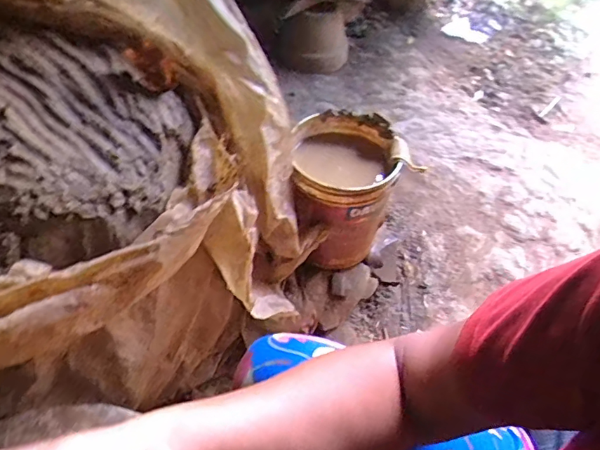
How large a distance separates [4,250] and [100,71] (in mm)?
222

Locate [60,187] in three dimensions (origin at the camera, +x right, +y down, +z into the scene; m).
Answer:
(-0.232, -0.036, 0.466)

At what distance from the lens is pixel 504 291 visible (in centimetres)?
30.6

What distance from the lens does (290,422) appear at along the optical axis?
0.293 meters

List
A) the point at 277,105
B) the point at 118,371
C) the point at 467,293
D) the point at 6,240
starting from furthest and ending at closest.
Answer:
the point at 467,293, the point at 277,105, the point at 118,371, the point at 6,240

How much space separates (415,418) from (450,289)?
58.9cm

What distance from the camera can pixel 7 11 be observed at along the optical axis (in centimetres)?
54.8

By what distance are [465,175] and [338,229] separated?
40.0 centimetres

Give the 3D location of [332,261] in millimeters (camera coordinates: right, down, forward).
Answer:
(54, 60, 793)

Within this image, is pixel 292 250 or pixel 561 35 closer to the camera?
pixel 292 250

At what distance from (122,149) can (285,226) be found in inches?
9.31

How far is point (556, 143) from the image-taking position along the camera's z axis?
115.3cm

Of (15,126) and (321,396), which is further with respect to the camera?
(15,126)

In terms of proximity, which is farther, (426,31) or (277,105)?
(426,31)

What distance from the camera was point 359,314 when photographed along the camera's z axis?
0.841 metres

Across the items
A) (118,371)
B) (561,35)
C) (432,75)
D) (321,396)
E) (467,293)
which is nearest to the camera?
(321,396)

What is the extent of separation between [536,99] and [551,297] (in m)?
1.220

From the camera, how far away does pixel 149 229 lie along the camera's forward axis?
513 millimetres

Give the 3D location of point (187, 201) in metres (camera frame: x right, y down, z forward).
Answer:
(-0.124, -0.026, 0.532)

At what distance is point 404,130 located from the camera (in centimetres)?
105.2

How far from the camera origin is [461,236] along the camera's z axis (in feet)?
3.023

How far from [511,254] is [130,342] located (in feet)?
2.257

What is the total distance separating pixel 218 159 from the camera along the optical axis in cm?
56.2
